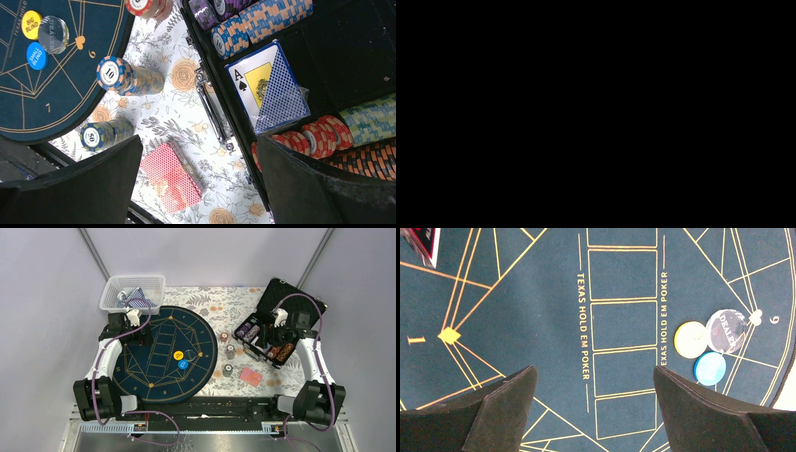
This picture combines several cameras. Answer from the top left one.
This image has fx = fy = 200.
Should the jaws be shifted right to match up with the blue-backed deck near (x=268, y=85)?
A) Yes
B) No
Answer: A
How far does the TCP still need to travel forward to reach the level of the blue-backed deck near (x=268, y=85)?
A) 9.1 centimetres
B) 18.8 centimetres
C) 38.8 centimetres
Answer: A
